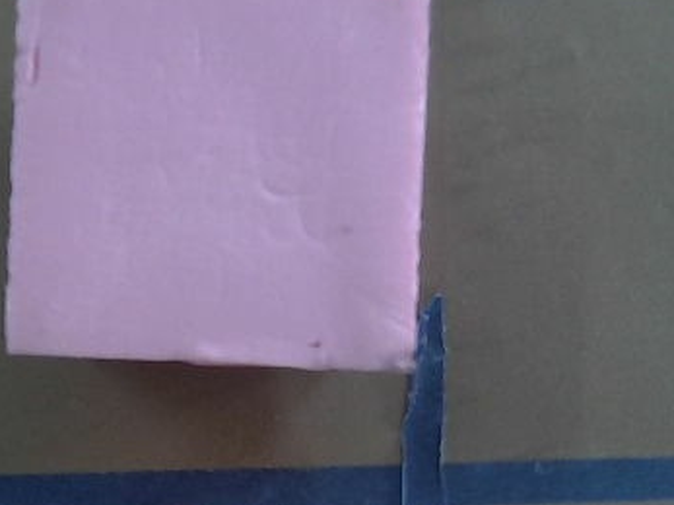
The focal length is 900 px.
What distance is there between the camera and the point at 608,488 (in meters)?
0.205

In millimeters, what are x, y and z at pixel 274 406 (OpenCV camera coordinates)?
(-13, 33, 193)

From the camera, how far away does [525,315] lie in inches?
8.04

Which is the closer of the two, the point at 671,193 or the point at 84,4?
the point at 84,4

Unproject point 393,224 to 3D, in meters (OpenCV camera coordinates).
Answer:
(0.008, -0.004, 0.139)

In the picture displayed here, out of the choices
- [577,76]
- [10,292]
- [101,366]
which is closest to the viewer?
[10,292]

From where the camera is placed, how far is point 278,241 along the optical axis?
0.445 feet

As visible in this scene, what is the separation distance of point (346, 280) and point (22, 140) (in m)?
0.053

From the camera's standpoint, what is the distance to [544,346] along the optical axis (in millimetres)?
205

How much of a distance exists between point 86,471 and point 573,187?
12.3 centimetres

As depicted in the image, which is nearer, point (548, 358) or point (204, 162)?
point (204, 162)

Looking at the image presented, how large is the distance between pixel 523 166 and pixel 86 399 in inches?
4.27

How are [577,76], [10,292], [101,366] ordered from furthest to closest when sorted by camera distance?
[577,76], [101,366], [10,292]

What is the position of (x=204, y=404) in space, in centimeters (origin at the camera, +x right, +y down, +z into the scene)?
(-2.8, 3.3, 19.0)

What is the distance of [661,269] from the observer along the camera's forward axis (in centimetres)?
21.1

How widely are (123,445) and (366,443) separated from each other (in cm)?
5.2

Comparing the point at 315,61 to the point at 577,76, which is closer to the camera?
the point at 315,61

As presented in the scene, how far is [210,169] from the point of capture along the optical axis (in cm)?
13.5

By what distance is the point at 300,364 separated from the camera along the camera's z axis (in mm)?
135

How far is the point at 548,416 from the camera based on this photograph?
0.668ft

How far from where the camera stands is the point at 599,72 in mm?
211

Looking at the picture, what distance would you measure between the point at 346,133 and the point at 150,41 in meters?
0.032
